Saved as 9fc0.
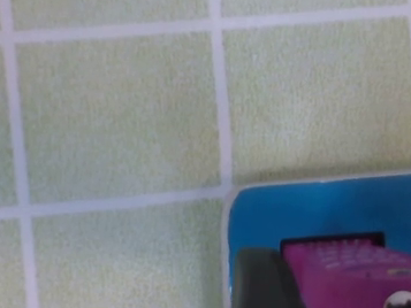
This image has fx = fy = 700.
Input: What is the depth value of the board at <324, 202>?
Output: around 16.6 centimetres
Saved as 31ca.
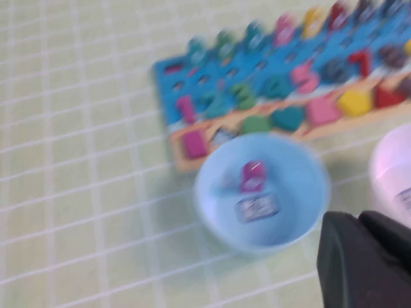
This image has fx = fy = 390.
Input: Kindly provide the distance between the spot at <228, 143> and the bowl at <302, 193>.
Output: around 8.9 centimetres
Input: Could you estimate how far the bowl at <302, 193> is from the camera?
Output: around 38.8 centimetres
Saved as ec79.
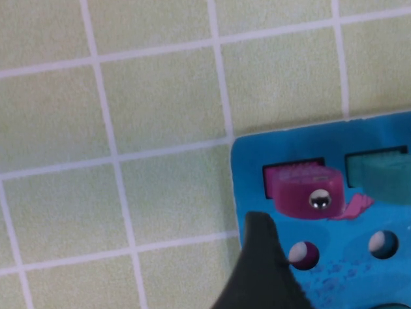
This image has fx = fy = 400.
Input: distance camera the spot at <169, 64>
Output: around 15.9 centimetres
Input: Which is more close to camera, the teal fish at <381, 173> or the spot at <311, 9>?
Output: the teal fish at <381, 173>
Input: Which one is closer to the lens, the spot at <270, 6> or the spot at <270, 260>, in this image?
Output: the spot at <270, 260>
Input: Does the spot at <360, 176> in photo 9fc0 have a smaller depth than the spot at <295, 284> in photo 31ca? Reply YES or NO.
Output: YES
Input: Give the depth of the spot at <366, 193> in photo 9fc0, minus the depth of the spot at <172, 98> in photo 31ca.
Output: -31.1 centimetres
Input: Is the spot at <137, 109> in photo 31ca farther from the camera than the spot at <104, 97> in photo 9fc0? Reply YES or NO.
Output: YES
